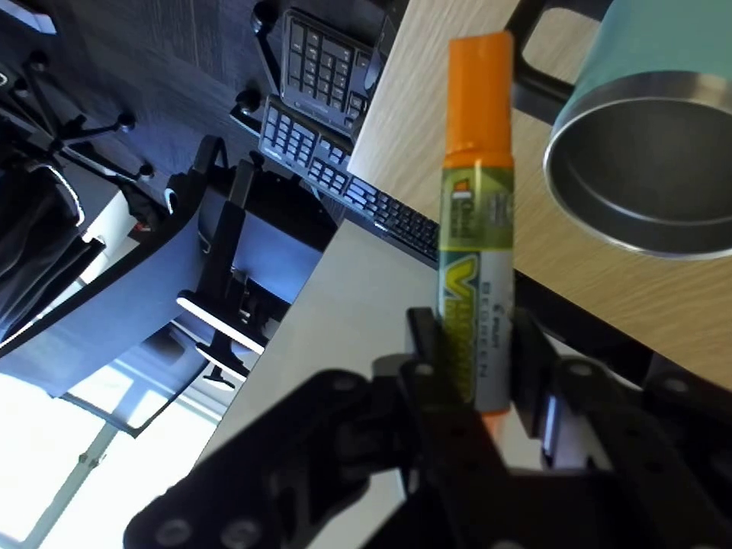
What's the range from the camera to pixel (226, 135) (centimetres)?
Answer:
205.2 cm
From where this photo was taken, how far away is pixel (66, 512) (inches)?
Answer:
126.0 in
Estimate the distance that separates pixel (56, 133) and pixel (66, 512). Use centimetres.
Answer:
213.2 cm
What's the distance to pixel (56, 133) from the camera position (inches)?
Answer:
96.4 in
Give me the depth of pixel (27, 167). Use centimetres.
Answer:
221.2 cm
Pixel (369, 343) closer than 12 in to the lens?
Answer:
nope
